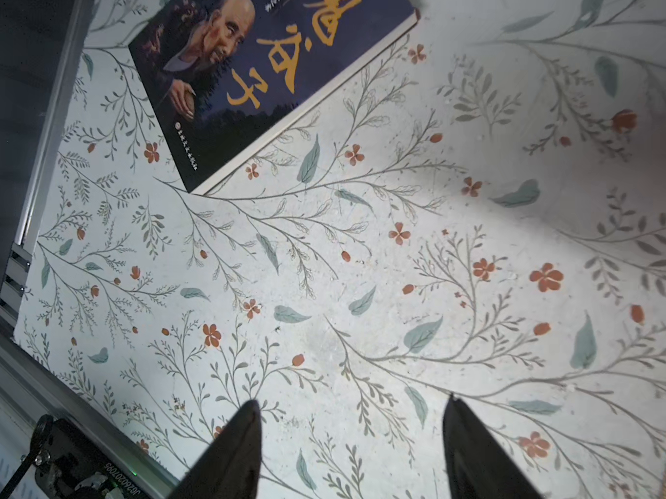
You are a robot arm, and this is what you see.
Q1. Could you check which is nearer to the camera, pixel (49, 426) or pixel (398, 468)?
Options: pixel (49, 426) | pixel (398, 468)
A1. pixel (398, 468)

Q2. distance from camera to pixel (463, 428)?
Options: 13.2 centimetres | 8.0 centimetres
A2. 8.0 centimetres

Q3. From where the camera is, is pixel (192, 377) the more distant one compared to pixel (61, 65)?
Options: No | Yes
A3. No

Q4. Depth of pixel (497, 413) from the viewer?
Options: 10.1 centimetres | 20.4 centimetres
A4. 20.4 centimetres

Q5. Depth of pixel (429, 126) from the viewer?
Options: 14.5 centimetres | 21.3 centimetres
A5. 21.3 centimetres

